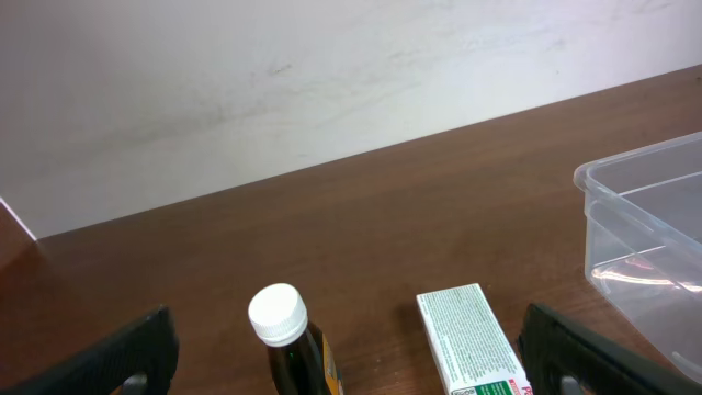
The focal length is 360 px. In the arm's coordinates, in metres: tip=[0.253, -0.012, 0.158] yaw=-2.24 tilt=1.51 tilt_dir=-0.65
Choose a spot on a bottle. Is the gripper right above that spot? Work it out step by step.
Bottle: pixel (287, 340)
Spot straight below the gripper: below the picture
Gap right in the picture ≈ -0.047 m
Gap up in the picture ≈ 0.051 m
Picture right, in the arm's axes = (cos(yaw), sin(yaw)) = (cos(-2.24), sin(-2.24)) = (-0.620, -0.784)
Picture up, in the arm's axes = (-sin(yaw), cos(yaw)) = (0.784, -0.620)
Move = gap right * picture right + gap up * picture up = -0.047 * (-0.620, -0.784) + 0.051 * (0.784, -0.620) = (0.069, 0.005) m
Target = tip + move = (0.253, -0.012) + (0.069, 0.005) = (0.322, -0.007) m
Distance to move = sqrt(0.069^2 + 0.005^2) = 0.069 m
Lined up (within 0.02 m)? 0.069 >= 0.02, so no
